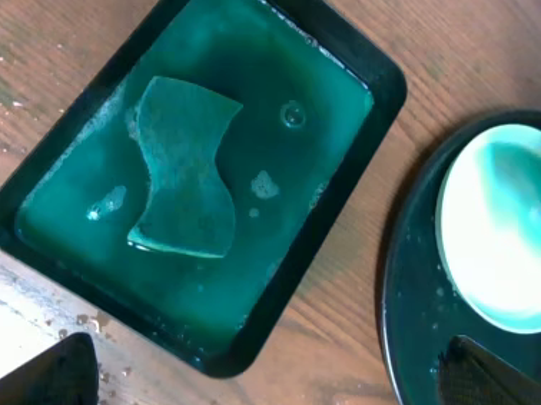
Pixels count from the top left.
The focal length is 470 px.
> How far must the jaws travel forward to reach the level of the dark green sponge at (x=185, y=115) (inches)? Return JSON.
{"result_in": 9.5}
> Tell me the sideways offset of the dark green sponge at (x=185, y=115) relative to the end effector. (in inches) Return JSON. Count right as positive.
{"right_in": -2.3}
